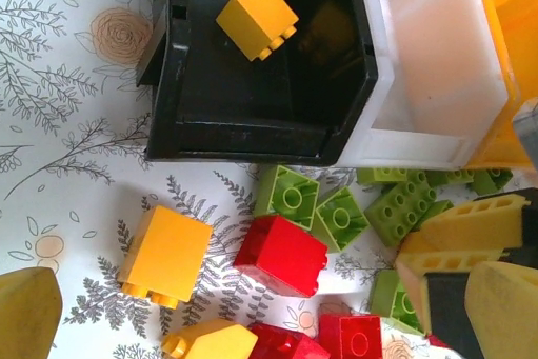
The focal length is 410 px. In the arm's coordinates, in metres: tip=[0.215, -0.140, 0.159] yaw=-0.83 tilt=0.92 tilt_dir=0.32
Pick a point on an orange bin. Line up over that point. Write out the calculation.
Orange bin: pixel (536, 38)
Where the gripper would land: (145, 286)
Gap right in the picture ≈ 0.334 m
Gap up in the picture ≈ 0.212 m
Picture right, in the arm's axes = (cos(yaw), sin(yaw)) = (cos(-0.83), sin(-0.83)) = (0.675, -0.738)
Picture up, in the arm's axes = (-sin(yaw), cos(yaw)) = (0.738, 0.675)
Move = gap right * picture right + gap up * picture up = 0.334 * (0.675, -0.738) + 0.212 * (0.738, 0.675) = (0.382, -0.103) m
New position = tip + move = (0.215, -0.140) + (0.382, -0.103) = (0.597, -0.243) m
Distance to move = sqrt(0.382^2 + (-0.103)^2) = 0.396 m
Already lined up (within 0.02 m)? 0.396 >= 0.02, so no
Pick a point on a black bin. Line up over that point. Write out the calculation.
Black bin: pixel (167, 70)
Where the gripper would land: (145, 286)
Gap right in the picture ≈ -0.007 m, after correcting for the viewing angle (in raw pixels, the point is right of the landing spot)
Gap up in the picture ≈ 0.092 m
Picture right, in the arm's axes = (cos(yaw), sin(yaw)) = (cos(-0.83), sin(-0.83)) = (0.675, -0.738)
Picture up, in the arm's axes = (-sin(yaw), cos(yaw)) = (0.738, 0.675)
Move = gap right * picture right + gap up * picture up = -0.007 * (0.675, -0.738) + 0.092 * (0.738, 0.675) = (0.063, 0.067) m
New position = tip + move = (0.215, -0.140) + (0.063, 0.067) = (0.278, -0.073) m
Distance to move = sqrt(0.063^2 + 0.067^2) = 0.092 m
Already lined up (within 0.02 m)? 0.092 >= 0.02, so no
